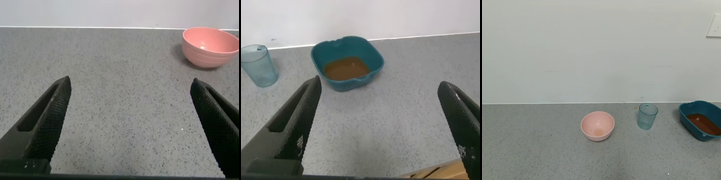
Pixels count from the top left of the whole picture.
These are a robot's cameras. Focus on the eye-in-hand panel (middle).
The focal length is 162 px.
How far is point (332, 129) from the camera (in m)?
0.439
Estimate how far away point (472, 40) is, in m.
0.796
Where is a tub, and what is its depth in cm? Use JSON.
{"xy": [374, 57], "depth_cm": 55.6}
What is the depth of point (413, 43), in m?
0.737
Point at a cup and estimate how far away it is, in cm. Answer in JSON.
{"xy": [256, 65], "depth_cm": 44.8}
